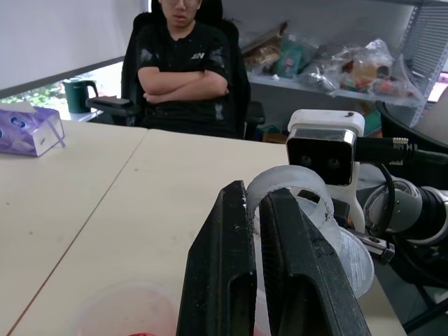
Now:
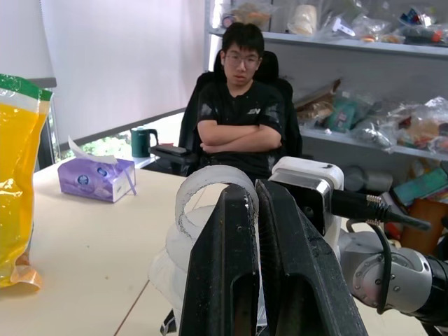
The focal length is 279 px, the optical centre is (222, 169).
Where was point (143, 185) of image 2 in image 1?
[73, 137]
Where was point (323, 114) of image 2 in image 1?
[270, 59]
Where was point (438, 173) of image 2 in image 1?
[375, 114]
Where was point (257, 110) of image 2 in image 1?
[201, 55]
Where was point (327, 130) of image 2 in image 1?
[275, 76]
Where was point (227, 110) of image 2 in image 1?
[169, 56]
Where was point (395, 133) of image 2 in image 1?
[338, 77]
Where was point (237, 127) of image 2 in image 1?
[181, 73]
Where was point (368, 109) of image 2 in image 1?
[314, 53]
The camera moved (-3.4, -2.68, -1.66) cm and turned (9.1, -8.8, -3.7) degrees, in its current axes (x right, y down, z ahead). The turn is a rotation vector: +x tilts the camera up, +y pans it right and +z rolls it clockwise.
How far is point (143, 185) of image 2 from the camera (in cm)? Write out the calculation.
In image 1: (73, 137)
Lens distortion: small
Without the rotation = (73, 137) rotated by (-9.1, 8.8, 3.7) degrees = (126, 175)
Disparity in x = 126 − 143 = -17 px
Pixels from centre = 126 − 222 = -96 px
Depth = (focal length × move right − pixels from centre × move ahead) / disparity = (279 × (-3.4) − (-96) × (-1.66)) / (-17) = (-948.6 − 159.36) / (-17) = -1107.96 / (-17) = 65.2 cm
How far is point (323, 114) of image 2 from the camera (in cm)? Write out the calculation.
In image 1: (270, 59)
Lens distortion: small
Without the rotation = (270, 59) rotated by (-9.1, 8.8, 3.7) degrees = (318, 109)
Disparity in x = 318 − 323 = -5 px, too small to triangulate
Depth by eye ≈ 147.9 cm
